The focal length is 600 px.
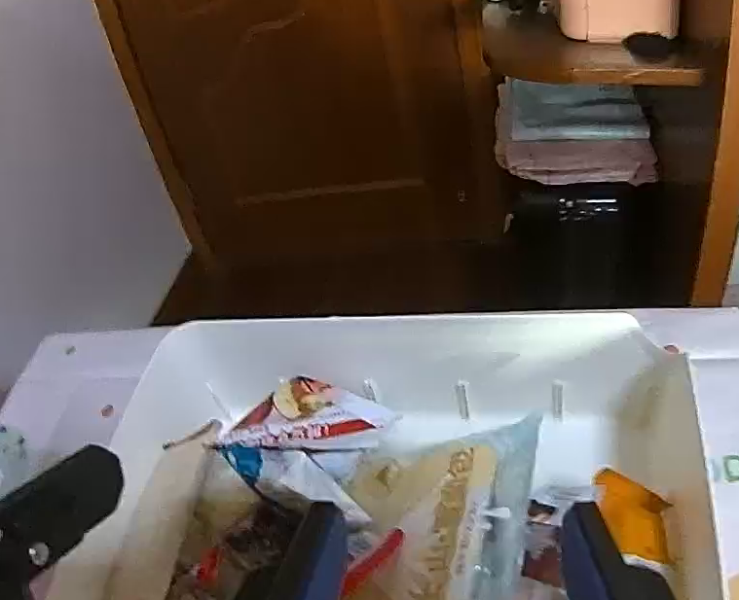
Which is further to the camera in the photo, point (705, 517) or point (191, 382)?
point (191, 382)

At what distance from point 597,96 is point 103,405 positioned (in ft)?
3.352

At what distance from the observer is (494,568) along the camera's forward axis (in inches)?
9.27

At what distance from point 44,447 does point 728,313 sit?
57.2 cm

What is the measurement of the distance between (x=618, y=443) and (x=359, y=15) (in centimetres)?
118.7

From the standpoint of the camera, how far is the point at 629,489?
0.851 feet

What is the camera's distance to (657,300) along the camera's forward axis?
99.5 cm

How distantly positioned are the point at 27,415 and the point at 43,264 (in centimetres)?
80.4

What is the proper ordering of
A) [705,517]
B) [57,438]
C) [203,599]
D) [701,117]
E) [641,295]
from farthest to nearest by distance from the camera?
[641,295]
[701,117]
[57,438]
[203,599]
[705,517]

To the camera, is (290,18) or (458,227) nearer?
(290,18)

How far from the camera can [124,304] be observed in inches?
56.65

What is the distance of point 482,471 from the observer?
278 millimetres

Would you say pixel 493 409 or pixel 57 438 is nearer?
pixel 493 409

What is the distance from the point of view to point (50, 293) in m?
1.181

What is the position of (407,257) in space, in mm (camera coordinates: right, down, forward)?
(101, -116, 1609)

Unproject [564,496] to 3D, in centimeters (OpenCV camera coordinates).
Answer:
(11.3, 11.4, 32.1)

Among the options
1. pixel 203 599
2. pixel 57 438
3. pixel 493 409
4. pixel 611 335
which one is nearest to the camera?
pixel 203 599

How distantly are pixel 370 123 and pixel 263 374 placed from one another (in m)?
1.148

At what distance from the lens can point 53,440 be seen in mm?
454

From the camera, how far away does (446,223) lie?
5.161 ft

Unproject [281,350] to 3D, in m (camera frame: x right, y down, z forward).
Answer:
(-0.055, 0.031, 0.370)

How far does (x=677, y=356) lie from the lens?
28.6 centimetres

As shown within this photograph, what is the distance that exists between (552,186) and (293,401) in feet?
2.703
